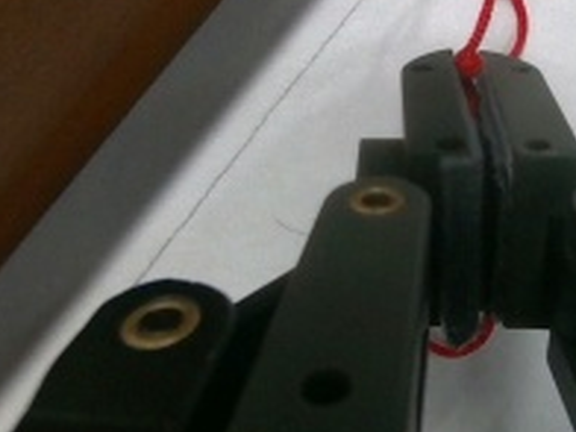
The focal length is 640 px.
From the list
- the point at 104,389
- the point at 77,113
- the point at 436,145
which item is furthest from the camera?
the point at 77,113

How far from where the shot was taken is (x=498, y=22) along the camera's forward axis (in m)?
0.11

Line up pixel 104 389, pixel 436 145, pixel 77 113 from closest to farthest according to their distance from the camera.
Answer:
pixel 104 389 → pixel 436 145 → pixel 77 113

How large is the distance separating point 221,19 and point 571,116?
0.210 ft

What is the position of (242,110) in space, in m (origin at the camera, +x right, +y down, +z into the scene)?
(-0.007, -0.018, 0.112)

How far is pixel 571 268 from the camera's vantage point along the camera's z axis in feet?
0.25

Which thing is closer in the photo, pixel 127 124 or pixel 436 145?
pixel 436 145

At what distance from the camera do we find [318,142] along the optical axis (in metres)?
0.11

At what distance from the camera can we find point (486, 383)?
102 mm

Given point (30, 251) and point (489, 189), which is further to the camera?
point (30, 251)

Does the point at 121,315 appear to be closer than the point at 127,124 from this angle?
Yes

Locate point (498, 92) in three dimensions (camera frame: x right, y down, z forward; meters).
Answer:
(0.031, -0.018, 0.089)

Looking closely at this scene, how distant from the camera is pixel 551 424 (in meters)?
0.10

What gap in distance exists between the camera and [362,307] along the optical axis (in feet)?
0.20

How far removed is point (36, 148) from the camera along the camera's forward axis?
0.10m

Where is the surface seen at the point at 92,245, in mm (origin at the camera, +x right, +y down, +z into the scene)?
(-31, 5, 114)

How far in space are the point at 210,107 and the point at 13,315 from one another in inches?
1.81

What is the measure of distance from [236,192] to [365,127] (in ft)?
0.08

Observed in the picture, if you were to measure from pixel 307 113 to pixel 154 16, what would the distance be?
28mm

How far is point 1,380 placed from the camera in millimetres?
114

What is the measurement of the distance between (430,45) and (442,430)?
65 millimetres

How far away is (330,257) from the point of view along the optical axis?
70 mm

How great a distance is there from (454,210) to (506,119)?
0.02 metres
